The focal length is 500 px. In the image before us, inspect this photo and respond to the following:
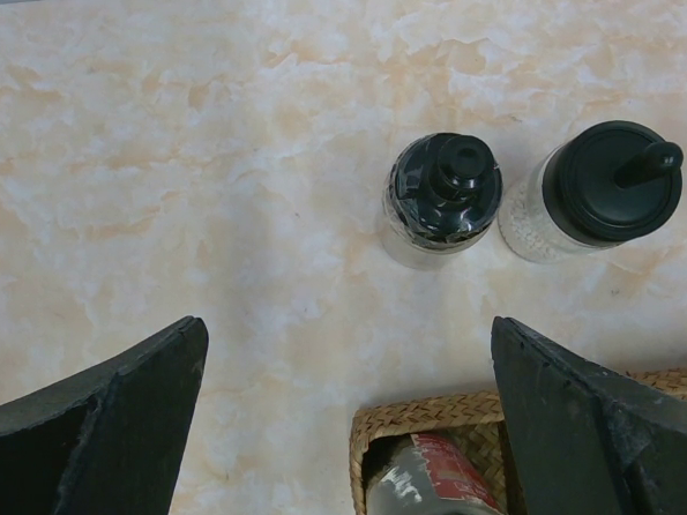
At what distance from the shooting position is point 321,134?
37.0 centimetres

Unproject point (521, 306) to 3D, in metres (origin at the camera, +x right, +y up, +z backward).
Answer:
(0.126, -0.035, -0.352)

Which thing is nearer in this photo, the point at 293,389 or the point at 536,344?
the point at 536,344

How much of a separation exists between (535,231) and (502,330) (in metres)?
0.18

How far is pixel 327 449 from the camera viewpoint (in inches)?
13.58

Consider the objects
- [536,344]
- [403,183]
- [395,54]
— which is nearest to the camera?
[536,344]

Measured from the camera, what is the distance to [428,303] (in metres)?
0.35

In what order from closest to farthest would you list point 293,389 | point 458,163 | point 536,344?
point 536,344 < point 458,163 < point 293,389

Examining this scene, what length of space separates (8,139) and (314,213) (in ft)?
0.79

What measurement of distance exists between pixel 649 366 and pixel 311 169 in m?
0.28

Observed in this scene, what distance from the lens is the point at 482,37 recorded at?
37.5 cm

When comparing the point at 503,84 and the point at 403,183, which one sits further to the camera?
the point at 503,84

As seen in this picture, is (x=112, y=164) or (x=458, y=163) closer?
(x=458, y=163)

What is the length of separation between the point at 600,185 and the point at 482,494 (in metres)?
0.16

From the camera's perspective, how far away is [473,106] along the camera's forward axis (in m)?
0.37

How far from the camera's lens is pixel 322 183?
1.201 feet

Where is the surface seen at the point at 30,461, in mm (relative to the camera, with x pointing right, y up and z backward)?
(-43, -28, -67)

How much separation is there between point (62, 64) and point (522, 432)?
414mm

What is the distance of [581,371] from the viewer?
0.10 meters

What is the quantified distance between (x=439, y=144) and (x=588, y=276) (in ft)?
0.58

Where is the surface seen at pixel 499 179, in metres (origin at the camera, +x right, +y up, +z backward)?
(0.079, 0.039, -0.253)

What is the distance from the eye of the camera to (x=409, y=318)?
0.35 metres

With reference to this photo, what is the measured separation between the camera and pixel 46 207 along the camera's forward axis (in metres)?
0.37
